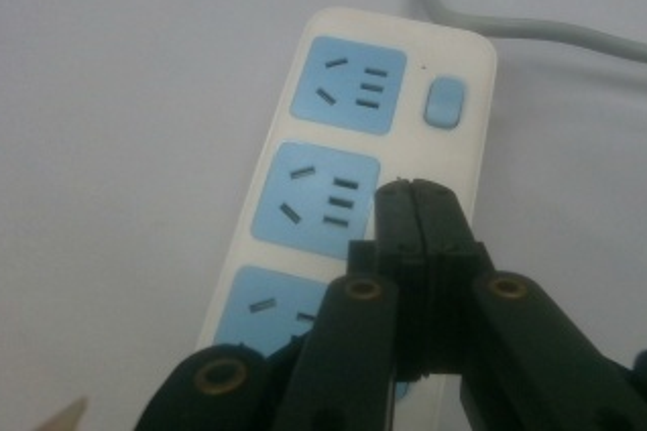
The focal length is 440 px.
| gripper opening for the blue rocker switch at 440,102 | 1.2 cm |
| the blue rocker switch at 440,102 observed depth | 15.1 cm |
